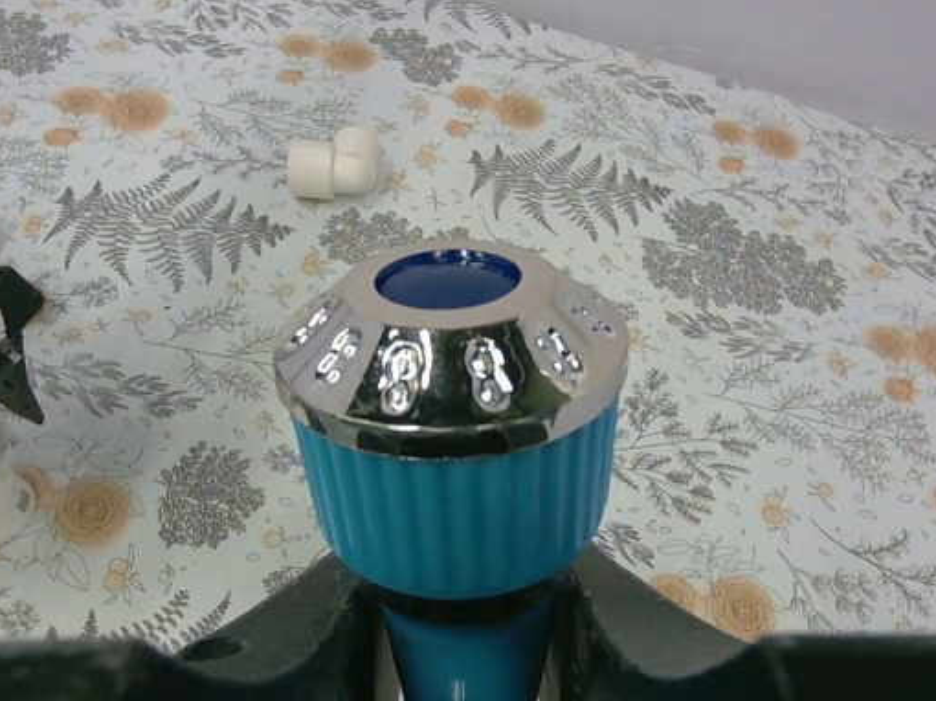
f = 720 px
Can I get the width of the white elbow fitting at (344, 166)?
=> 1.5 inches
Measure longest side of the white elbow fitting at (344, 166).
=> 2.3 inches
